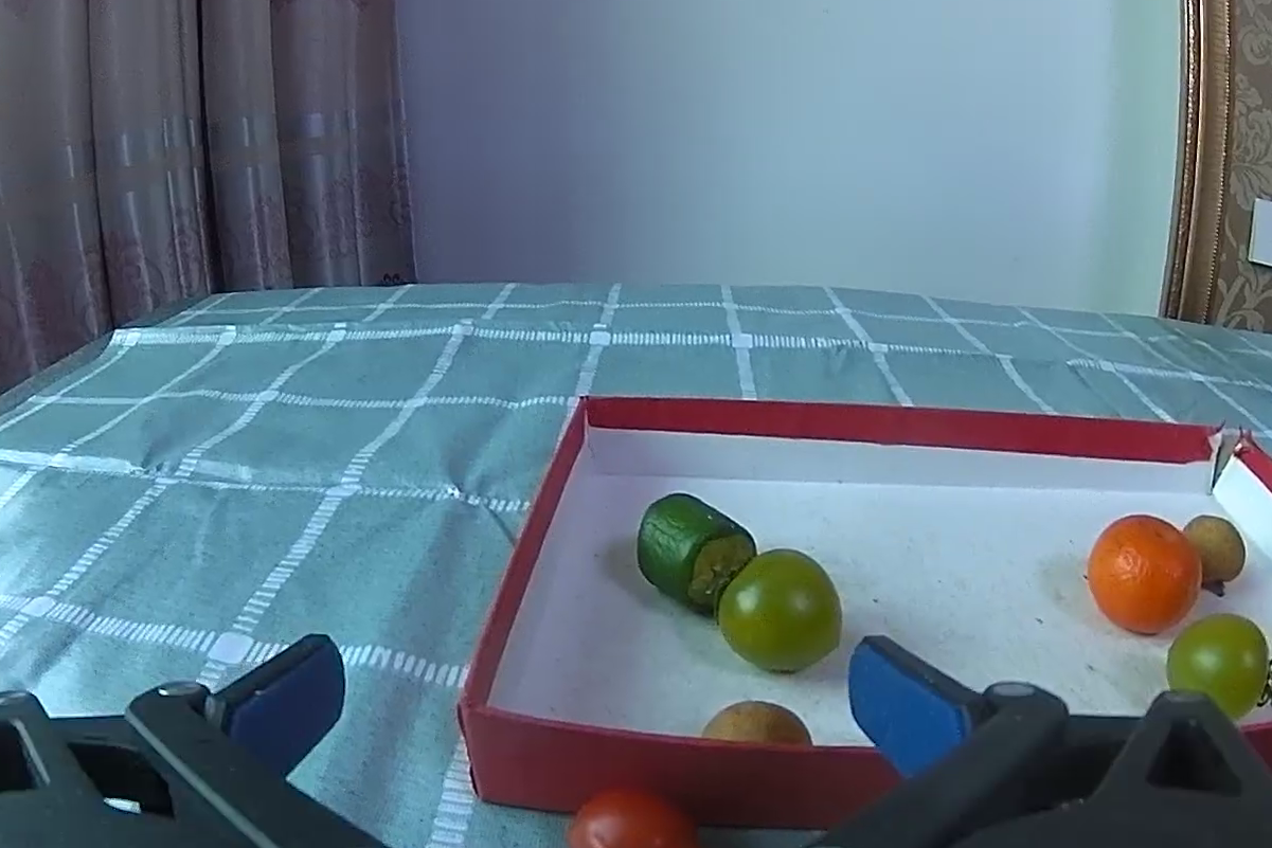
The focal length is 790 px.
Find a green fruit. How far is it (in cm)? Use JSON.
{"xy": [781, 614], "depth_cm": 21.3}
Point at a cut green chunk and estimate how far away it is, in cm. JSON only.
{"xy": [693, 547], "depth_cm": 24.0}
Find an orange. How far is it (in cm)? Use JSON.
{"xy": [1146, 566], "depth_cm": 21.8}
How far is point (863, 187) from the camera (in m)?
1.075
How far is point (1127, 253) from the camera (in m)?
0.952
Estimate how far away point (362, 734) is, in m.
0.201
